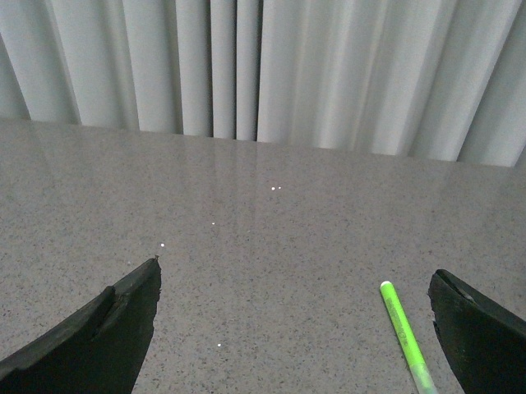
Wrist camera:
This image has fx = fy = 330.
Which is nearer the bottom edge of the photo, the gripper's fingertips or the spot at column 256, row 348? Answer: The spot at column 256, row 348.
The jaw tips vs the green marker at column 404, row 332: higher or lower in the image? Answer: Higher.
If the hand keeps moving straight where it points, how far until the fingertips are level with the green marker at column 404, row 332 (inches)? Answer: Around 5.3 inches.
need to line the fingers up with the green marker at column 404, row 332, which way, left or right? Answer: Right.
